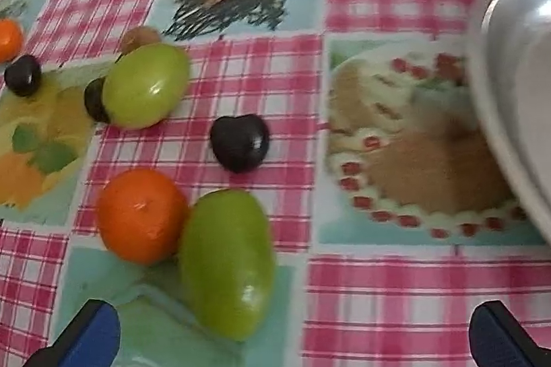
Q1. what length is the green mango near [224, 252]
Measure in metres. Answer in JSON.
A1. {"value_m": 0.057}

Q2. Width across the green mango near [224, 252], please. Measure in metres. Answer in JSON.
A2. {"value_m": 0.036}

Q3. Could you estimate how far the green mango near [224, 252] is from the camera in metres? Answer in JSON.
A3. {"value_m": 0.146}

